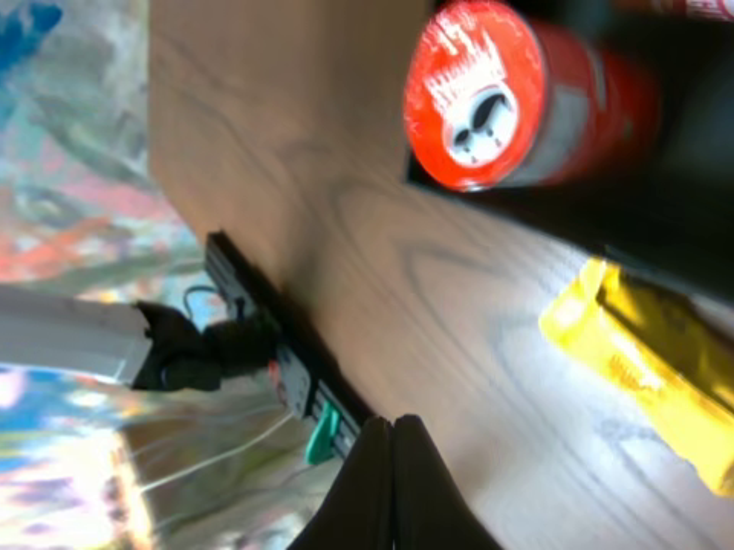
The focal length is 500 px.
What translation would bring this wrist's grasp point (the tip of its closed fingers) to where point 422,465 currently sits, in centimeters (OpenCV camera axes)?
(0.4, -0.7, -2.4)

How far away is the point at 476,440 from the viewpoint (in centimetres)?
36.1

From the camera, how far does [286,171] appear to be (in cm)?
52.7

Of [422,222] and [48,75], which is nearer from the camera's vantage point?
[422,222]

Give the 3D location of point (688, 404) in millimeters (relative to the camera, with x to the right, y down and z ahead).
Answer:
(140, 56, 209)

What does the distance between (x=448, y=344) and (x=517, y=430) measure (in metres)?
0.077

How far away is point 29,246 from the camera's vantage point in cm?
117.3

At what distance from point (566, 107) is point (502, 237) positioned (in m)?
0.139

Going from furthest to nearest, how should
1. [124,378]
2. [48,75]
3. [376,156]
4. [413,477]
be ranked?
[48,75]
[124,378]
[376,156]
[413,477]

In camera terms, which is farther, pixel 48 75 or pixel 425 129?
pixel 48 75

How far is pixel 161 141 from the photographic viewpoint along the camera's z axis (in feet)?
2.806

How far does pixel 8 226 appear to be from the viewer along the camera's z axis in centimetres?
112.5

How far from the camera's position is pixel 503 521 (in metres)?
0.350

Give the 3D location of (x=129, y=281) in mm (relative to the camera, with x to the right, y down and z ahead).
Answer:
(-648, 18, 1379)

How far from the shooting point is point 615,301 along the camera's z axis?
0.236 metres

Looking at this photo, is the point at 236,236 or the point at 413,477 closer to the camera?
the point at 413,477

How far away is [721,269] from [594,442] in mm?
139

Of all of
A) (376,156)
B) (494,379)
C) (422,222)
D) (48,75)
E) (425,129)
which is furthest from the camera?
(48,75)

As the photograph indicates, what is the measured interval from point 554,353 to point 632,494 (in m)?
0.087

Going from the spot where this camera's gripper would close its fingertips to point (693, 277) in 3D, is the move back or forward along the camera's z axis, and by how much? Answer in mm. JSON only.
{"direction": "forward", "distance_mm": 74}

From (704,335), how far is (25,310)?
46.1 cm

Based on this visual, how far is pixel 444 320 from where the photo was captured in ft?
1.210

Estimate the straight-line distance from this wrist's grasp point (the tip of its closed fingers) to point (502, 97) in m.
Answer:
0.143

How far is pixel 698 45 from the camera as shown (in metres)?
0.211

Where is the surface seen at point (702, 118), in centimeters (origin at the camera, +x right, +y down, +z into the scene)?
(15.1, -7.0, 21.4)

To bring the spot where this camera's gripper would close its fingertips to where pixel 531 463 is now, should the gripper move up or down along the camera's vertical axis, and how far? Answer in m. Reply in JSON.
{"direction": "down", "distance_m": 0.091}

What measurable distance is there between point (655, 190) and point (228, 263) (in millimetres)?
517
